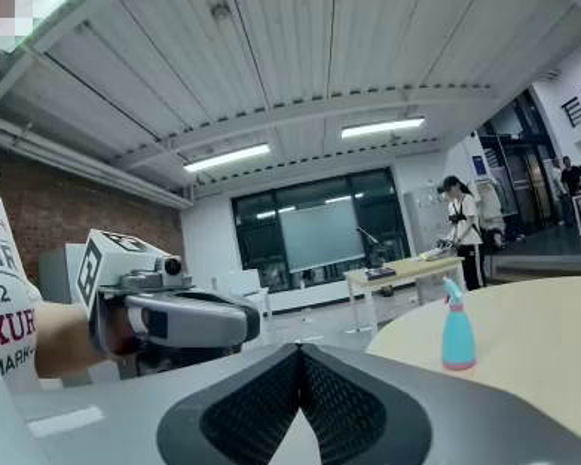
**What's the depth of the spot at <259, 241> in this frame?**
477.3 cm.

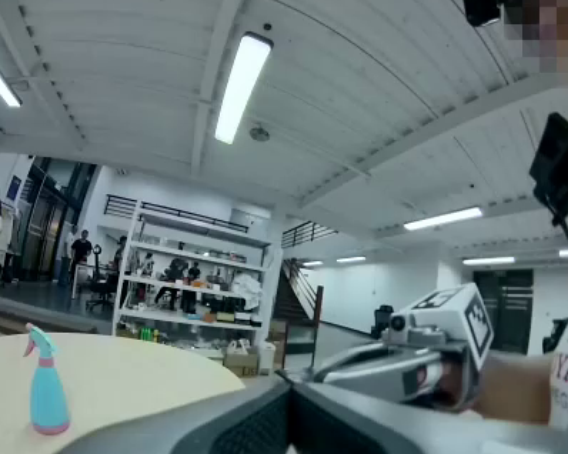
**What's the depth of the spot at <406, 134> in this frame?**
216.9 cm.

